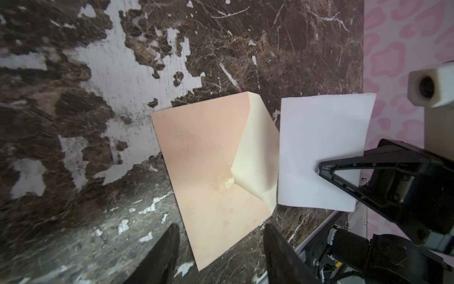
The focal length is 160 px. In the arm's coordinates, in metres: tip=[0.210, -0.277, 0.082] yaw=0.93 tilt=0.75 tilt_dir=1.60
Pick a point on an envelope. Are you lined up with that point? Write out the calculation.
Envelope: at (218, 136)
Spot straight below the gripper: (174, 196)
Error right in the picture ≈ 0.050 m
Error up in the picture ≈ 0.053 m
Picture right, in the arm's axes = (cos(yaw), sin(yaw)) = (cos(0.93), sin(0.93)) = (0.598, 0.802)
Picture up, in the arm's axes = (-sin(yaw), cos(yaw)) = (-0.802, 0.598)
Move = error right × picture right + error up × picture up = 0.050 × (0.598, 0.802) + 0.053 × (-0.802, 0.598) = (-0.013, 0.072) m
Goal = tip + move = (0.210, -0.277) + (-0.013, 0.072) = (0.197, -0.205) m
Length of the move = √((-0.013)² + 0.072²) = 0.073 m
Lined up (within 0.02 m)? 0.073 ≥ 0.02, so no
